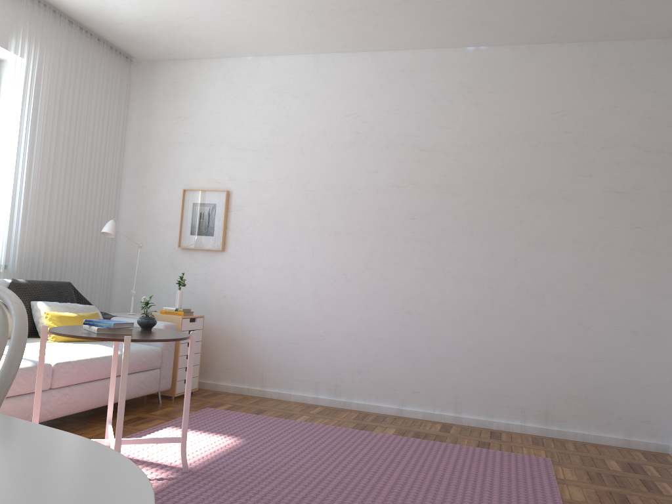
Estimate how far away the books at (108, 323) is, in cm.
265.6
